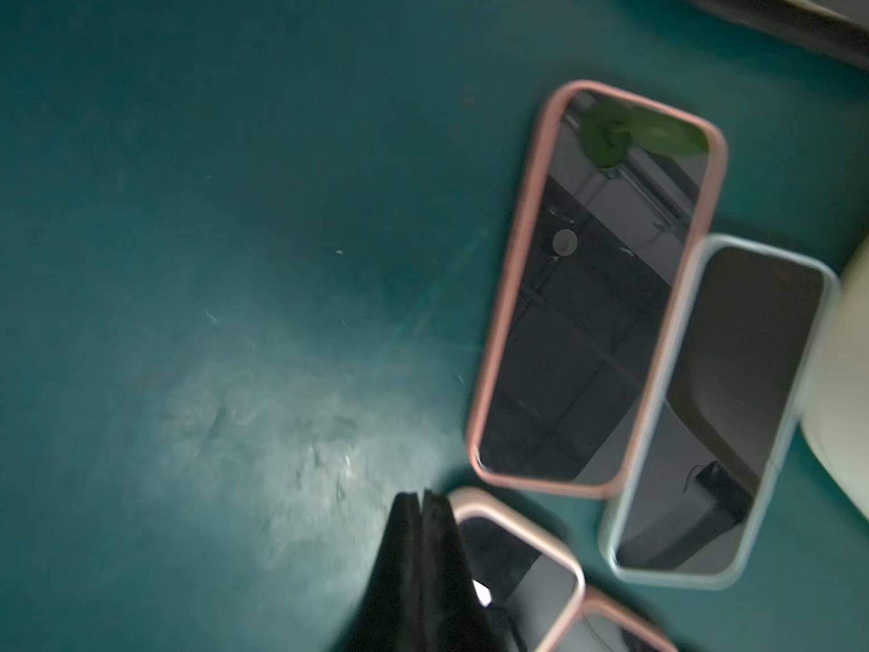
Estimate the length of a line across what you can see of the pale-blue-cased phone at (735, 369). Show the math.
True size ≈ 15.7 cm
Edge pixels: (658, 585), (778, 249)
Size in the image = √((778 - 658)² + (585 - 249)²) = 357 px
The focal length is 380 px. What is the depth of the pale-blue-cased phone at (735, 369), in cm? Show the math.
Depth = focal length · true size / size in the image = 380 · 15.7 / 357 = 16.7 cm
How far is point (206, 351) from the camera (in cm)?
14.0
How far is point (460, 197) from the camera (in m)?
0.14
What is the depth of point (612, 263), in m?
0.15
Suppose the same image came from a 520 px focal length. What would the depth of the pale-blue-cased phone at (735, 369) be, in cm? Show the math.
Depth = focal length · true size / size in the image = 520 · 15.7 / 357 = 22.9 cm
